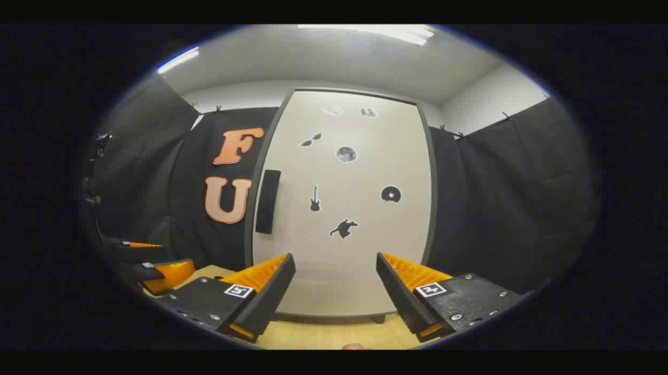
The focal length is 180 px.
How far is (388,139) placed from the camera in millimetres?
364

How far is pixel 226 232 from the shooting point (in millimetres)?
725

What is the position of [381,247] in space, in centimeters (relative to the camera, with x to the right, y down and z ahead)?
(9.3, 13.2, 30.3)

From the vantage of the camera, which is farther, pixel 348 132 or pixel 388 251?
pixel 348 132

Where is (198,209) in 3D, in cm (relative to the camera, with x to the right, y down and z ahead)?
(-74.1, 13.0, 70.5)

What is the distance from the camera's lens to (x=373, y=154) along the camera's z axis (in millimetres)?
354

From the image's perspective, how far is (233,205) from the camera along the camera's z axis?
0.747m

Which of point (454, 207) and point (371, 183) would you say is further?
point (454, 207)

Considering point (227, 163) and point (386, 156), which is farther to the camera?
point (227, 163)

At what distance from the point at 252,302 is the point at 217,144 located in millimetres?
1018

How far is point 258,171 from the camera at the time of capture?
34.3 centimetres

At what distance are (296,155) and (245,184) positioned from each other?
1.831 feet

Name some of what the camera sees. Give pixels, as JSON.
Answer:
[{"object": "black vertical handle", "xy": [268, 201]}]

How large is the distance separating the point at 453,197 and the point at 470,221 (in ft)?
0.729

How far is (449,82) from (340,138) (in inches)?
91.62

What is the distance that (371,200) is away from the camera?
0.328 metres

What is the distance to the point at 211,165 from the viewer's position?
75.2 cm

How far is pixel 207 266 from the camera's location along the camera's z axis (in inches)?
26.29
